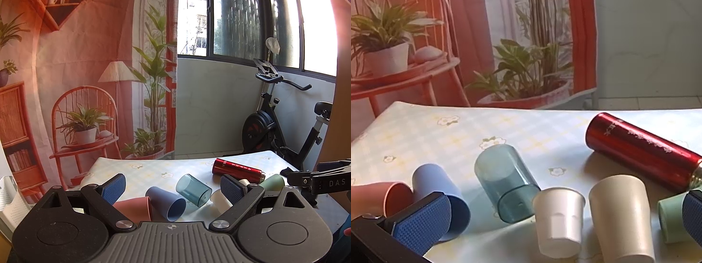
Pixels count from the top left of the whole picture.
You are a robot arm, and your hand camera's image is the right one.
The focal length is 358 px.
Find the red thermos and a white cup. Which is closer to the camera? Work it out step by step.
Red thermos: at (648, 154), depth: about 49.8 cm
White cup: at (558, 220), depth: about 40.0 cm
Compare the depths: 40.0 < 49.8
Answer: white cup
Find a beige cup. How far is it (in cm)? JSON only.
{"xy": [622, 225], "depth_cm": 38.1}
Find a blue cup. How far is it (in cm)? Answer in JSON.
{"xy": [432, 179], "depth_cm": 46.6}
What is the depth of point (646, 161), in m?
0.498
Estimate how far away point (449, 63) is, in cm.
110.9
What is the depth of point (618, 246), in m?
0.365
